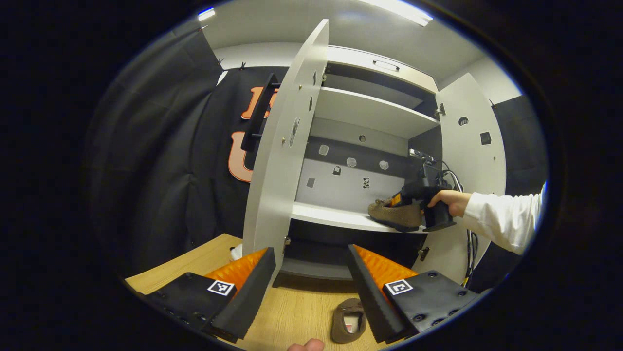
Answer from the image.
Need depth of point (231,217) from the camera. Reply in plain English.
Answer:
Roughly 86.1cm.
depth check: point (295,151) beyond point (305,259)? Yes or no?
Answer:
No.
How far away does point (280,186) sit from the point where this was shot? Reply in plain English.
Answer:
It's about 21.3cm away.
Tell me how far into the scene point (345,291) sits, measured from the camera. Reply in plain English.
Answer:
That's 41.4cm.
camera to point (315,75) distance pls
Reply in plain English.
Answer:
It's about 28.0cm away.
